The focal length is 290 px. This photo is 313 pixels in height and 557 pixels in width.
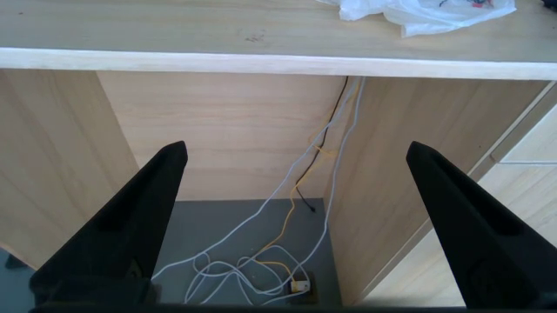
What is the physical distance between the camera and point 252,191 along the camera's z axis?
48.82 inches

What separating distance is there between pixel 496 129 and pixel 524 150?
4.4 centimetres

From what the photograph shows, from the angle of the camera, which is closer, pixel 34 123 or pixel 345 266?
pixel 34 123

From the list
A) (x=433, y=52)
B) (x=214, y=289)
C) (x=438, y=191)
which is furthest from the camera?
(x=214, y=289)

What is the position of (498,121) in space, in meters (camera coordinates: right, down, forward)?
(0.294, -0.056, 0.400)

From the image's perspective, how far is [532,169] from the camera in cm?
40.0

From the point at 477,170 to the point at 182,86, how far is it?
74.4 centimetres

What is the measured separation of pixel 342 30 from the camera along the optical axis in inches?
11.64

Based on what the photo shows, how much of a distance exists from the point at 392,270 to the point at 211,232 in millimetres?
727

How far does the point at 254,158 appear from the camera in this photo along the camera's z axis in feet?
3.573

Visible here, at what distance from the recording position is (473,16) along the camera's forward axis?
0.936 ft

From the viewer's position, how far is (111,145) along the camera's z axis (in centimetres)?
88.0

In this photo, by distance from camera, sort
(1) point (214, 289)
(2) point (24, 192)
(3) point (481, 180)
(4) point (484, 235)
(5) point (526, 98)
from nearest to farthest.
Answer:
1. (4) point (484, 235)
2. (5) point (526, 98)
3. (3) point (481, 180)
4. (2) point (24, 192)
5. (1) point (214, 289)

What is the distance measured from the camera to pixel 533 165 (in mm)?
395

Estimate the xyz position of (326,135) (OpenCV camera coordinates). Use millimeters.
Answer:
(157, -93, 1014)

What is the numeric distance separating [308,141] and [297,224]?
0.380 metres

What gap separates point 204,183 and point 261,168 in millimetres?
246

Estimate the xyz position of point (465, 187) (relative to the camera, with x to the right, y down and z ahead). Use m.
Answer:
(0.063, 0.009, 0.101)

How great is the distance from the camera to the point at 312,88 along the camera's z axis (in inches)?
34.50

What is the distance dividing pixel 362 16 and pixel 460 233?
0.926 ft

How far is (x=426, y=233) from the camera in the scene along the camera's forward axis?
560 mm

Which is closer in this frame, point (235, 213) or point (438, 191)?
point (438, 191)

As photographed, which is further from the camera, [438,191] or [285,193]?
[285,193]
